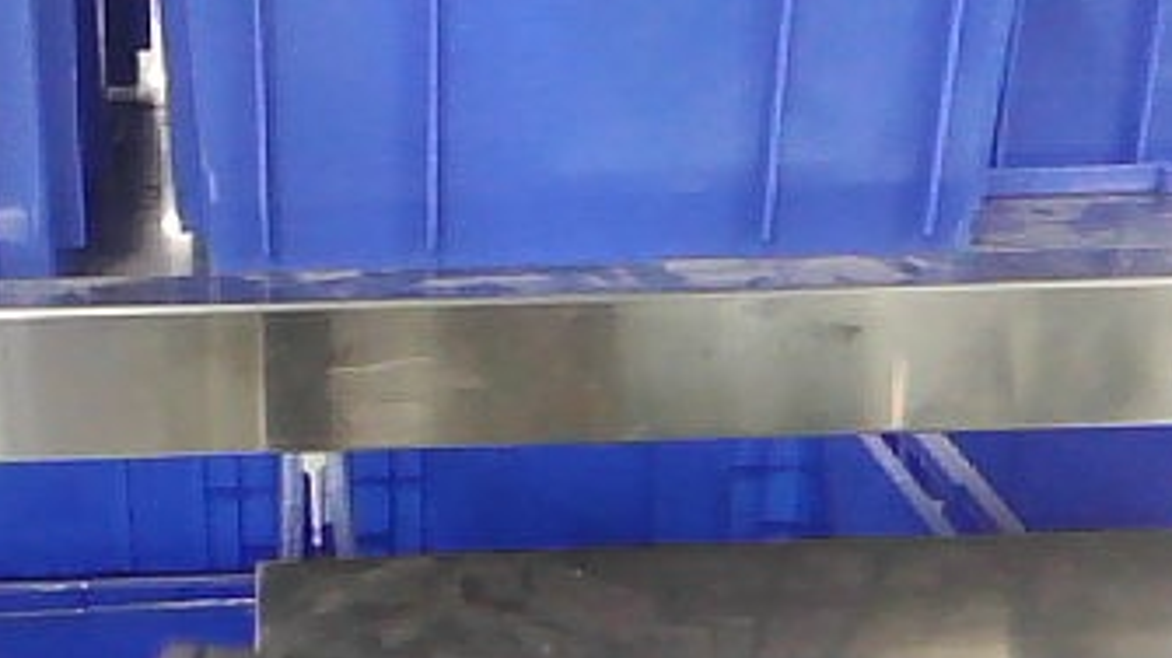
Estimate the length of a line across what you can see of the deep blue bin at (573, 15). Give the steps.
Physical size ≈ 30.9 cm
Edge pixels: (164, 20), (1014, 11)
Size in the image = √((1014 - 164)² + (20 - 11)²) = 850 px
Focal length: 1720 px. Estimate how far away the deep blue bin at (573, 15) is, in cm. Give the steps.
Distance = focal length × physical size / size in the image = 1720 × 30.9 / 850 = 62.5 cm
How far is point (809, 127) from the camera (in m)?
0.654
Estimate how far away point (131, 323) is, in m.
0.615
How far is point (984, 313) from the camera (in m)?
0.632
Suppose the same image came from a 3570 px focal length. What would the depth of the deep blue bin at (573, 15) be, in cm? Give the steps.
Distance = focal length × physical size / size in the image = 3570 × 30.9 / 850 = 129.8 cm
